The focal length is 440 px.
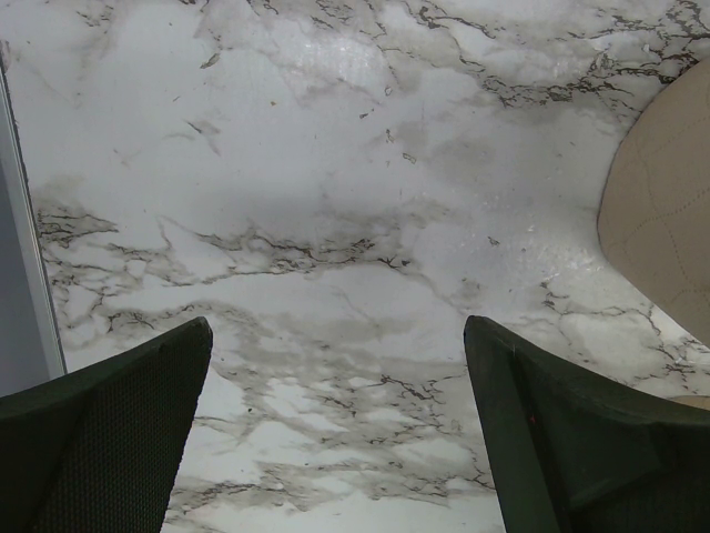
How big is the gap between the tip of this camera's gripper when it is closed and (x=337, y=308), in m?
0.07

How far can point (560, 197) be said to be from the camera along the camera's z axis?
0.615ft

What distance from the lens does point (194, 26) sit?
17.2cm

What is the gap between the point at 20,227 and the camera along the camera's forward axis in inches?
8.26

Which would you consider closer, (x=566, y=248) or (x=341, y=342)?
(x=566, y=248)

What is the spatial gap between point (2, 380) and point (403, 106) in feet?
0.87

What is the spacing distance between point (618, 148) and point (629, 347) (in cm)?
9.8

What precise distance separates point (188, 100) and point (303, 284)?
0.10m

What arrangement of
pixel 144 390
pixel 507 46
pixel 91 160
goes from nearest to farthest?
pixel 144 390 < pixel 507 46 < pixel 91 160

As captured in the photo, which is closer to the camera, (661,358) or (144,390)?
(144,390)

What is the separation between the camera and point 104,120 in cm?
18.8

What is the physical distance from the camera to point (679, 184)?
0.447 feet

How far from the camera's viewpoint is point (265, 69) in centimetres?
17.6

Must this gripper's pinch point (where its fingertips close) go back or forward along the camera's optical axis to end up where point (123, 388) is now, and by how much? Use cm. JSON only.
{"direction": "back", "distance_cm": 5.7}

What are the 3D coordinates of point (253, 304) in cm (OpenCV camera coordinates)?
(-5.3, 1.6, 21.7)

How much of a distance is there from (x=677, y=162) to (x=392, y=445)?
0.623ft

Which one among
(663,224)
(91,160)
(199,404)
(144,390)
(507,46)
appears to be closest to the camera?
(144,390)

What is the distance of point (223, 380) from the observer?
235mm

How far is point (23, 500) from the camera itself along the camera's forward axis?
2.57 inches

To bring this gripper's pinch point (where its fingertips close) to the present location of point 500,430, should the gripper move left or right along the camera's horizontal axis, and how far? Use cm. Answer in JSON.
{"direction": "right", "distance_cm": 4.5}

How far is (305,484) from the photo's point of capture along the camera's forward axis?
0.26 m

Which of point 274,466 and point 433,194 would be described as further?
point 274,466

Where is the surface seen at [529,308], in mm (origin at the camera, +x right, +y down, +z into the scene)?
(82, 17, 208)

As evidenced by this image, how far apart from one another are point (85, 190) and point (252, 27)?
10.7cm

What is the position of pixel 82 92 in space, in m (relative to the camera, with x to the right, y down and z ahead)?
(-0.118, -0.077, 0.184)

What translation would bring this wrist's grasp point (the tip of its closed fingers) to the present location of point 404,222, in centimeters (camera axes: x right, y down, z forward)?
(2.8, -4.1, 4.7)

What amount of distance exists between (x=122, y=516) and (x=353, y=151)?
5.83 inches
